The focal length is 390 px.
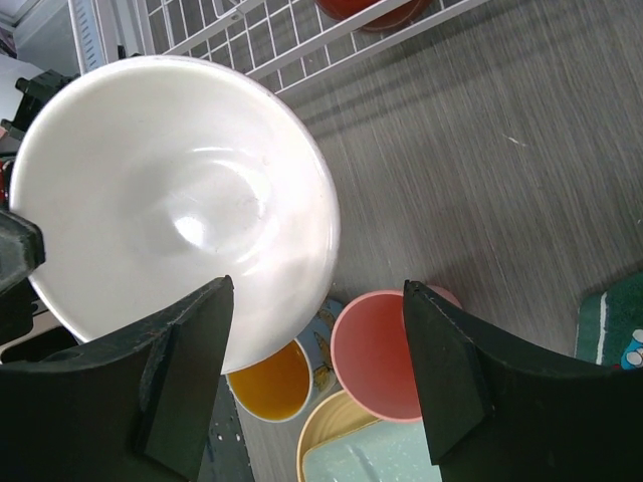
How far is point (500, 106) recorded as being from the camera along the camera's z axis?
13.29 inches

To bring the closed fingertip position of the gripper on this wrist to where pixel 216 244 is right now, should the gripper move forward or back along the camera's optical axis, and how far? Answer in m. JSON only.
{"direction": "forward", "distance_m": 0.022}

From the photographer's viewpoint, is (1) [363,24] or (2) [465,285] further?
(2) [465,285]

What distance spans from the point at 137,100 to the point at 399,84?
0.293 meters

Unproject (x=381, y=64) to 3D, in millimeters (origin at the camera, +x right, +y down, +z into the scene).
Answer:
(57, -172, 384)

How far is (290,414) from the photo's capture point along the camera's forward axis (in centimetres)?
30.9

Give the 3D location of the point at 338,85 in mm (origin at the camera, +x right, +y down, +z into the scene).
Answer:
(15, -160, 405)

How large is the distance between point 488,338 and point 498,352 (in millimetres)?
10

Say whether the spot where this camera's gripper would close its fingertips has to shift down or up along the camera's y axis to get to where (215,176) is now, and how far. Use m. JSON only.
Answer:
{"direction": "up", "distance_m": 0.045}

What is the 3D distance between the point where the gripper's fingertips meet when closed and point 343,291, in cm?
26.3

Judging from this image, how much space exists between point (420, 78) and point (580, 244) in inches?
7.91

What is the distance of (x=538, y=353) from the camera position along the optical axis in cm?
7.7

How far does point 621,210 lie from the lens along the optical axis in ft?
0.990

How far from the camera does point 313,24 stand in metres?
0.413

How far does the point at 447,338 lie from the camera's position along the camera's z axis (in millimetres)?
95

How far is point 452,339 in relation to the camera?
9.2 centimetres

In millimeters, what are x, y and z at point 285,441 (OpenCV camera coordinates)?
(-42, 229, 446)

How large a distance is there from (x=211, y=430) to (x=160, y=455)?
1.523 feet

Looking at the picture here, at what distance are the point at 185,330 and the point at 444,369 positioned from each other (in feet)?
0.217

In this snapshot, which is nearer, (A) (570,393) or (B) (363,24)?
(A) (570,393)

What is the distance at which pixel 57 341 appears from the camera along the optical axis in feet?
0.839

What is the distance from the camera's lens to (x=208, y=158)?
0.162 m

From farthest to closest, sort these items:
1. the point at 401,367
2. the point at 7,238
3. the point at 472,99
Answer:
the point at 472,99 → the point at 401,367 → the point at 7,238

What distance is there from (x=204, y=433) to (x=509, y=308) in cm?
29.7

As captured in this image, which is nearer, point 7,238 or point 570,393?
point 570,393

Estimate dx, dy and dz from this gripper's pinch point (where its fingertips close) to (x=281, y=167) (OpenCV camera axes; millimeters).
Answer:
(-13, -46, 3)

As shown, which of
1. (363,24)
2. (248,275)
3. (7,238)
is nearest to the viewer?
(7,238)
